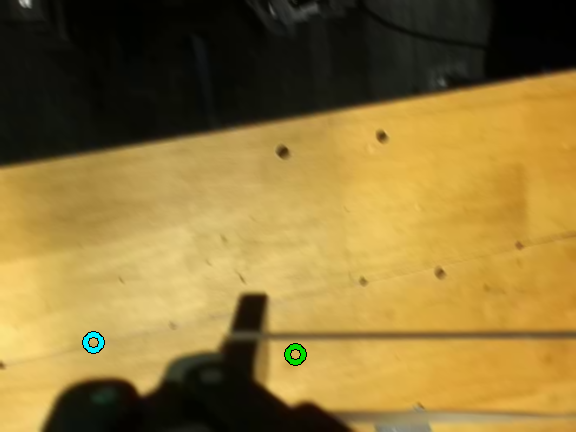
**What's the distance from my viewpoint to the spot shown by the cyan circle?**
The spot shown by the cyan circle sits about 47.2 cm away.

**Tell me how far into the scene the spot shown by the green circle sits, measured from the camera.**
Approximately 50.8 cm.

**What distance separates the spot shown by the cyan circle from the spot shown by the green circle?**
My estimate is 16.1 cm.

